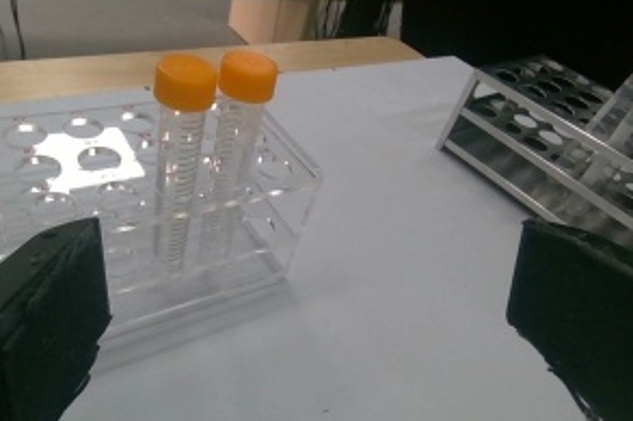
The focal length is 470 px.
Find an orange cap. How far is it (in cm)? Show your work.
Position in the image: (184, 72)
Edges: (157, 79), (214, 86)
Size in the image = sqrt((214 - 157)^2 + (86 - 79)^2) = 57 px
True size: about 1.9 cm
Depth = focal length * true size / size in the image = 470 * 1.9 / 57 = 15.7 cm
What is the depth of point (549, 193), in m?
0.348
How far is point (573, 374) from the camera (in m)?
0.082
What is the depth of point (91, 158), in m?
0.195
